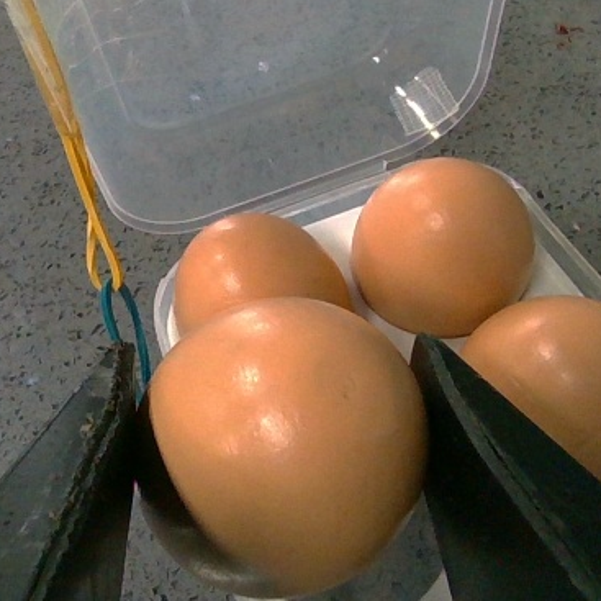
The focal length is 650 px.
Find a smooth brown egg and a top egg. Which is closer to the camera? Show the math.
Smooth brown egg: at (573, 362), depth ≈ 11.4 cm
Top egg: at (246, 257), depth ≈ 14.3 cm
Compare the depths: 11.4 < 14.3
Closer: smooth brown egg
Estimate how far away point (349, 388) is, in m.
0.082
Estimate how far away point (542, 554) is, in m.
0.065
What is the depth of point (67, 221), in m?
0.247
